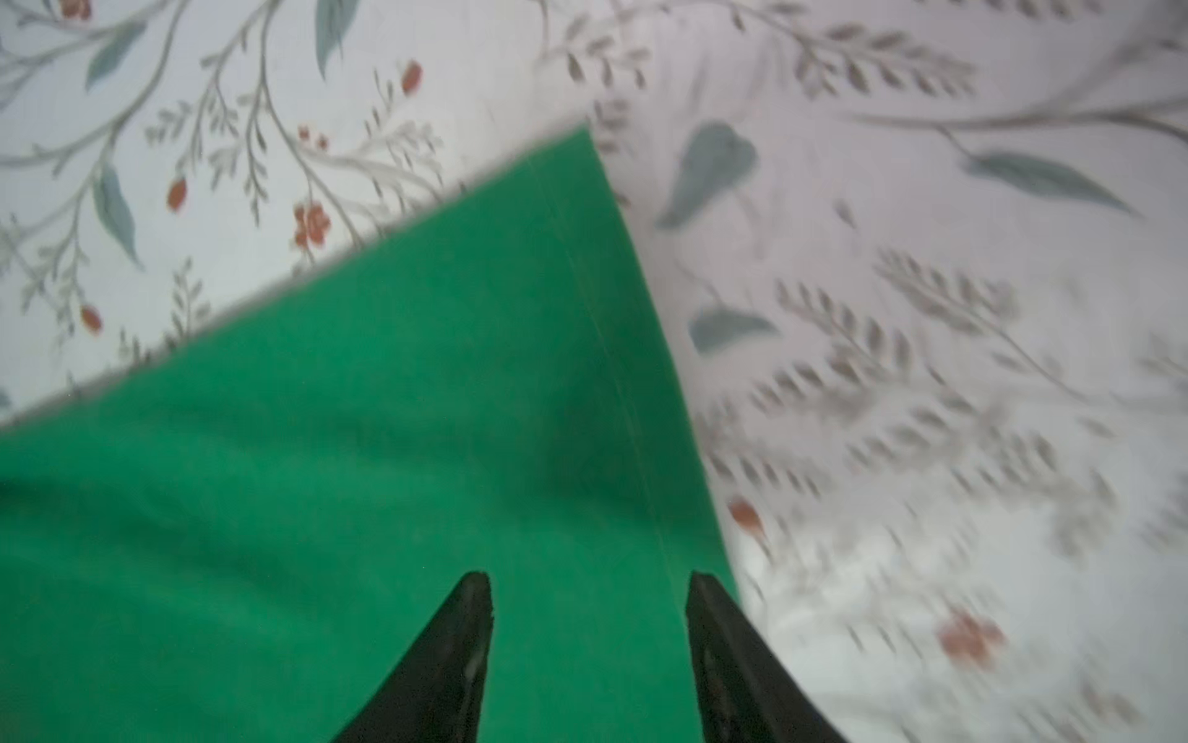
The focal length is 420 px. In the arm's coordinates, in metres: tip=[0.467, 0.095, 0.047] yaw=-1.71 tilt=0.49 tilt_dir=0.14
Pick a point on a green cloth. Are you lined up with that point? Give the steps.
Green cloth: at (430, 421)
Going straight down, the gripper lands at: (599, 546)
Error right in the image ≈ -0.050 m
Error up in the image ≈ 0.033 m
Image right, in the arm's axes = (cos(yaw), sin(yaw)) = (cos(-1.71), sin(-1.71)) = (-0.139, -0.990)
Image up, in the arm's axes = (-sin(yaw), cos(yaw)) = (0.990, -0.139)
Move = error right × image right + error up × image up = -0.050 × (-0.139, -0.990) + 0.033 × (0.990, -0.139) = (0.040, 0.045) m
Goal = tip + move = (0.467, 0.095) + (0.040, 0.045) = (0.507, 0.140) m
Distance to move = √(0.040² + 0.045²) = 0.060 m
Lined up (within 0.02 m)? 0.060 ≥ 0.02, so no
